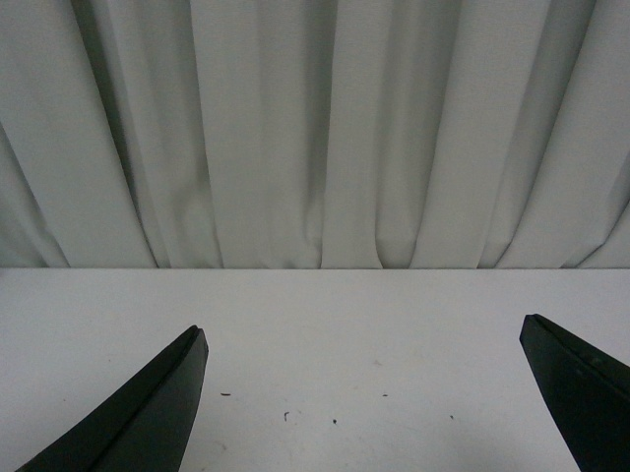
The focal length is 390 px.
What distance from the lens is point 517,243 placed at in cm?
54.0

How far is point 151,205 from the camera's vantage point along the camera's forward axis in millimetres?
525

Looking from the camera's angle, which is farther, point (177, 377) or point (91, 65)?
point (91, 65)

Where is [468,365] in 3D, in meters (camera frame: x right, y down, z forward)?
(0.165, 0.135, 0.421)

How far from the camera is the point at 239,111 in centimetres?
42.8

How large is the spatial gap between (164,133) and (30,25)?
15.6 centimetres

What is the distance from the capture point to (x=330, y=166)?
45.2cm

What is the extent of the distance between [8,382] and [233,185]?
0.320 m

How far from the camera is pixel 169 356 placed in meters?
0.088

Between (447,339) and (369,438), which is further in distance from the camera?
(447,339)

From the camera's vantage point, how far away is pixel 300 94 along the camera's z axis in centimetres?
42.6

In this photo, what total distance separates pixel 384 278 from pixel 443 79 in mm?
270

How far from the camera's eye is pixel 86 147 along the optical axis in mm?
461

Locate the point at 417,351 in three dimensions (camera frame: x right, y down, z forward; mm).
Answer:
(115, 125, 440)

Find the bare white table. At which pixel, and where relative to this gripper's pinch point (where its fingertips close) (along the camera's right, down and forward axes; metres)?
(315,325), offset (-0.008, 0.081, 0.376)

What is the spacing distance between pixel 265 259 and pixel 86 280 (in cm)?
26.0

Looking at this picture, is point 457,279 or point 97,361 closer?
point 97,361

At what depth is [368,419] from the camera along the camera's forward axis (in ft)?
1.200
